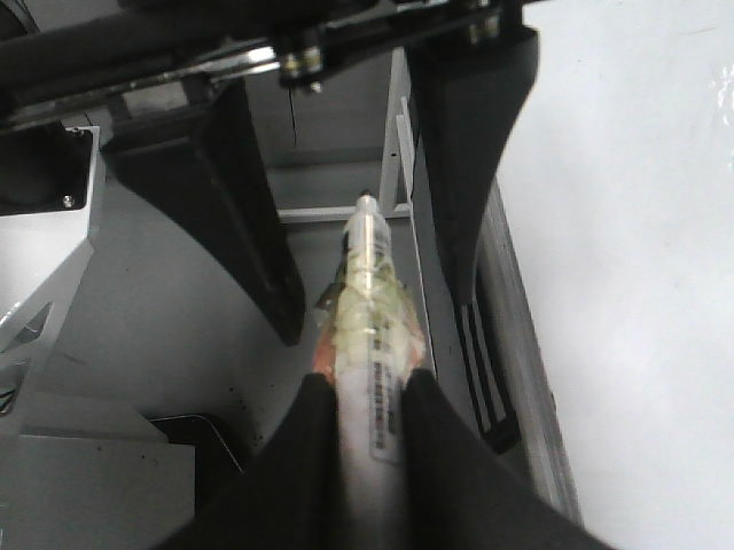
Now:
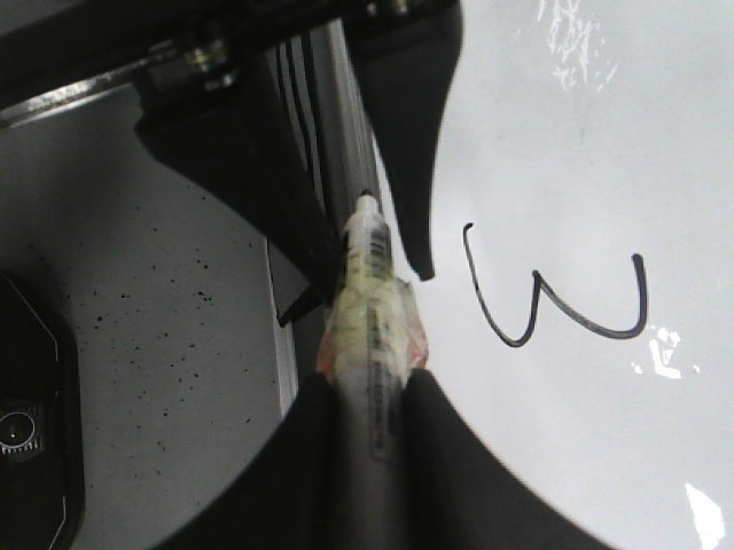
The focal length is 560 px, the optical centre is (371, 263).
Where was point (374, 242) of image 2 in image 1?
moved
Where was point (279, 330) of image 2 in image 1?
hidden
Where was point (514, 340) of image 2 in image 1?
out of view
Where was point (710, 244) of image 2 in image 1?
out of view
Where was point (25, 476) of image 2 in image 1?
out of view
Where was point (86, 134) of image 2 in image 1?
hidden
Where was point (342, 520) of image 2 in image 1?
on the gripper
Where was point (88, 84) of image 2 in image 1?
moved
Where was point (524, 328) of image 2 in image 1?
out of view
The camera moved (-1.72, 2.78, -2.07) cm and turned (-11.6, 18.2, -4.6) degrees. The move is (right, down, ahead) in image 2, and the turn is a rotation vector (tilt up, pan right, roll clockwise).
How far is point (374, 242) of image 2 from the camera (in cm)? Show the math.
Match in image 1: it moved, so can't triangulate
Depth by eye: about 15.1 cm
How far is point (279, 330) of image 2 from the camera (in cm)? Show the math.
Match in image 1: hidden, so can't triangulate
Depth by eye: about 68.2 cm
